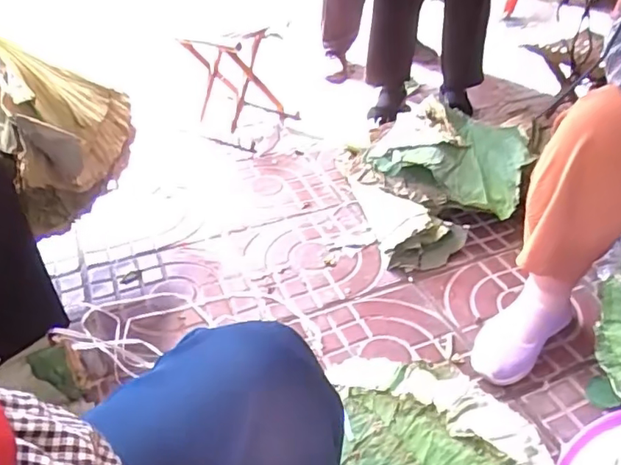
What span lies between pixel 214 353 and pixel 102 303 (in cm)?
78.1

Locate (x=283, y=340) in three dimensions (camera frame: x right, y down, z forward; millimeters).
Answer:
(-19, 77, 394)

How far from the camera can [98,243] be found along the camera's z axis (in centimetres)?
125.6

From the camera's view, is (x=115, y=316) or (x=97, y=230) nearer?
(x=115, y=316)

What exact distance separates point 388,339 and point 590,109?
0.500 meters

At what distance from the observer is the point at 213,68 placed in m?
1.623

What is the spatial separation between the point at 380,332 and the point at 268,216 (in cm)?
44.1

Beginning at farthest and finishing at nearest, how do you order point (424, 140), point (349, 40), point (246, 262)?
1. point (349, 40)
2. point (424, 140)
3. point (246, 262)

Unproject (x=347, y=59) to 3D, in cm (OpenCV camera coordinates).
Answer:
(13.8, -64.5, 205.9)

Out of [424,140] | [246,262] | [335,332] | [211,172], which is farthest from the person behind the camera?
[211,172]

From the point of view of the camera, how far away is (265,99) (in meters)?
1.657

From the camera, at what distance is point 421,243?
1.165 m

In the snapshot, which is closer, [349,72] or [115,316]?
[115,316]

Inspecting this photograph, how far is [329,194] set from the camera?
1406 millimetres

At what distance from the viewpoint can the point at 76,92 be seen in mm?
996

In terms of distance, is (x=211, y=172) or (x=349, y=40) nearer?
(x=211, y=172)

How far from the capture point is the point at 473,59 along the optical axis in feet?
5.336

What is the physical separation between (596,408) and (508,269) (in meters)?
0.335

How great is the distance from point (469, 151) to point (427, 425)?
2.408 ft

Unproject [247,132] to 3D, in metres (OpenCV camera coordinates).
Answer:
(-0.192, -0.305, 1.691)

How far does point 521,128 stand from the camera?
1.337 metres

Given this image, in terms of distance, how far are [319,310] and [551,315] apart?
1.353ft

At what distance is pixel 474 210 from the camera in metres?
1.242
